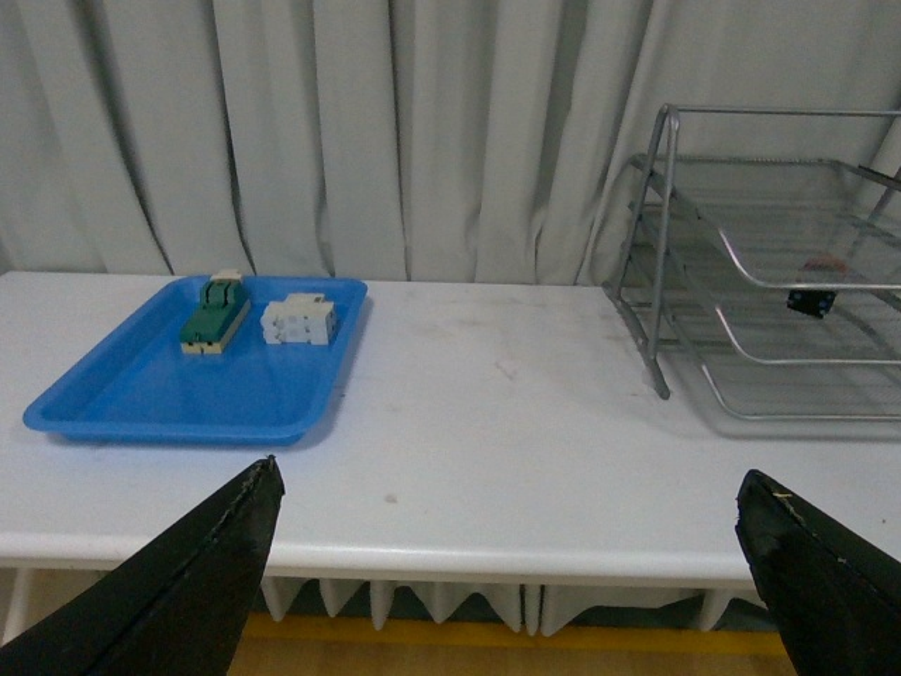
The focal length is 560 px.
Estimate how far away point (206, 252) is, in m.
0.78
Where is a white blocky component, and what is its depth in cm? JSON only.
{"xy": [301, 317], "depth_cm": 63.6}
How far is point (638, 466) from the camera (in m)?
0.49
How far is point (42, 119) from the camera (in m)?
0.69
